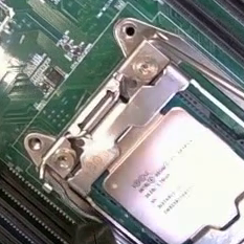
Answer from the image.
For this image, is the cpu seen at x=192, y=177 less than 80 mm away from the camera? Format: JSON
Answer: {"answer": false}
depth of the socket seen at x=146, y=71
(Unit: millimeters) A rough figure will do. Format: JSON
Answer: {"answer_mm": 147}
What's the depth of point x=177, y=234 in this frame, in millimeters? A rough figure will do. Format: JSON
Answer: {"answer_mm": 160}
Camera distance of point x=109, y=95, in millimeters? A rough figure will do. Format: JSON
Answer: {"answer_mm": 150}
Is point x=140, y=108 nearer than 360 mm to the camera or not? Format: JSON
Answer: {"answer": true}
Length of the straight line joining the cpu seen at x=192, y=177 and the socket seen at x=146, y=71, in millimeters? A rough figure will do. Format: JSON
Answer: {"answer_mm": 42}
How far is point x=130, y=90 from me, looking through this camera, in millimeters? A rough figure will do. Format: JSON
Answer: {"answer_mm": 152}
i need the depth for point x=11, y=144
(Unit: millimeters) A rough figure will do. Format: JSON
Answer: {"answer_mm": 165}
